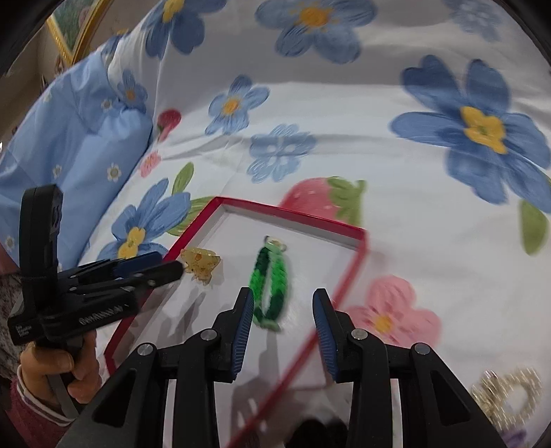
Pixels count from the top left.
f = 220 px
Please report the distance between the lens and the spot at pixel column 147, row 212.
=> 36.9 centimetres.
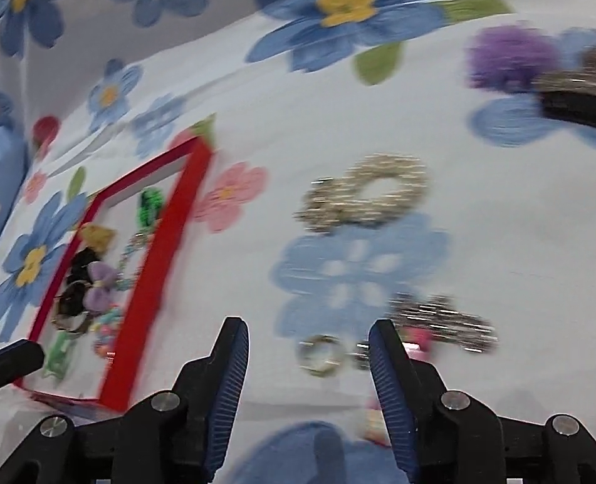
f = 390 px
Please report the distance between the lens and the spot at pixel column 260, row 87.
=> 41.3 centimetres.
